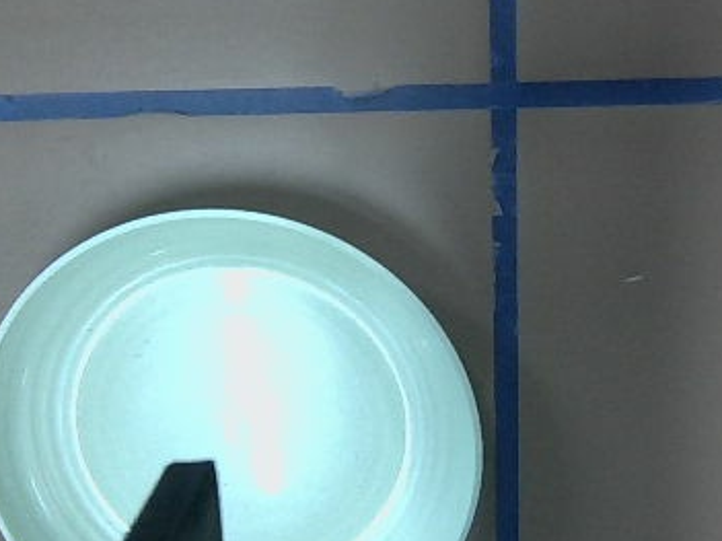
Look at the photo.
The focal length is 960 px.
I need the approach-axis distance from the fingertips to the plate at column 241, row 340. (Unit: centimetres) Around 22 cm
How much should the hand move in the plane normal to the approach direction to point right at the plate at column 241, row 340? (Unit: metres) Left by 0.09 m; down by 0.04 m
